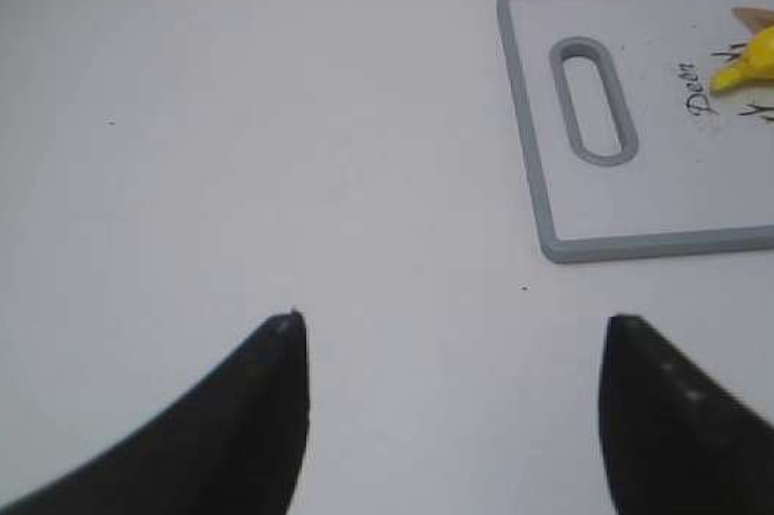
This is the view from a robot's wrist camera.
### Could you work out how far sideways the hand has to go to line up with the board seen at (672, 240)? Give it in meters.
Approximately 0.120 m to the right.

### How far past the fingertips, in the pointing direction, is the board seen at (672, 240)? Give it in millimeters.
249 mm along the approach axis.

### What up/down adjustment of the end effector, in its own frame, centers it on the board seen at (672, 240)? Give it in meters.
Shift 0.094 m down.

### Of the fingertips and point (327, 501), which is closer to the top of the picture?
The fingertips are closer to the top edge than point (327, 501).

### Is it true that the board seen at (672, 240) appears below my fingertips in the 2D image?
No.

